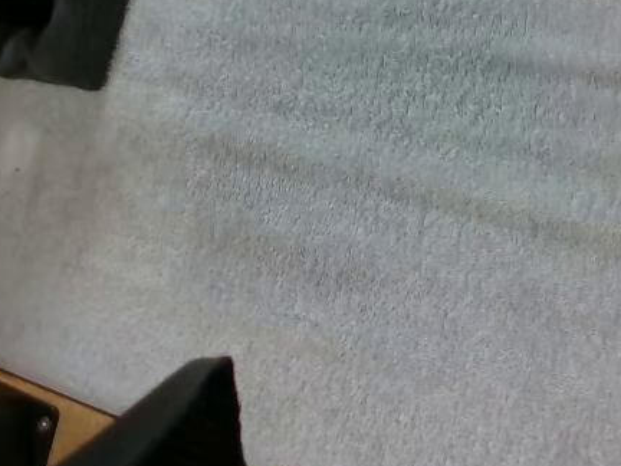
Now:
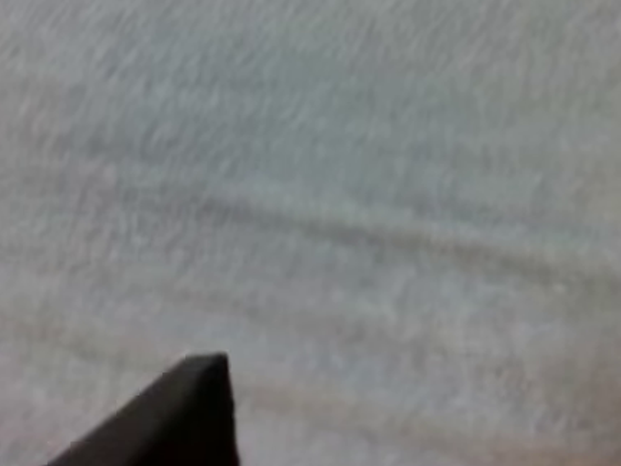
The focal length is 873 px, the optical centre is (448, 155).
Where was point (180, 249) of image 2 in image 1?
[462, 103]
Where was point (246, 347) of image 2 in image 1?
[528, 191]
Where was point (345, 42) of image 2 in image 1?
out of view
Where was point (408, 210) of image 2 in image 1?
out of view
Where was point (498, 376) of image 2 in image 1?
out of view
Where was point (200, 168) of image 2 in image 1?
[477, 27]
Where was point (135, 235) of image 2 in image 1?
[421, 92]
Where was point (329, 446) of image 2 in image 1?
[613, 283]
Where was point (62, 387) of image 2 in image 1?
[366, 229]
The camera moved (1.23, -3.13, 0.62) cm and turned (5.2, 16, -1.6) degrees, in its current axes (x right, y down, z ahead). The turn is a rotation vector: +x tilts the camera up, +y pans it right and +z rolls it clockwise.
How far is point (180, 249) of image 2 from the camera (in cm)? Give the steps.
In image 1: (462, 103)
Lens distortion: small
Without the rotation = (462, 103) rotated by (-5.2, -16, 1.6) degrees = (213, 179)
Disparity in y = 179 - 249 = -70 px
Pixels from centre = 179 - 155 = 24 px
Depth = (focal length × move down - pixels from centre × move ahead) / disparity = (873 × (-3.13) - 24 × 0.62) / (-70) = (-2732.49 - 14.88) / (-70) = -2747.37 / (-70) = 39.2 cm
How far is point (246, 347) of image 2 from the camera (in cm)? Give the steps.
In image 1: (528, 191)
Lens distortion: small
Without the rotation = (528, 191) rotated by (-5.2, -16, 1.6) degrees = (279, 271)
Disparity in y = 271 - 347 = -76 px
Pixels from centre = 271 - 155 = 116 px
Depth = (focal length × move down - pixels from centre × move ahead) / disparity = (873 × (-3.13) - 116 × 0.62) / (-76) = (-2732.49 - 71.92) / (-76) = -2804.41 / (-76) = 36.9 cm
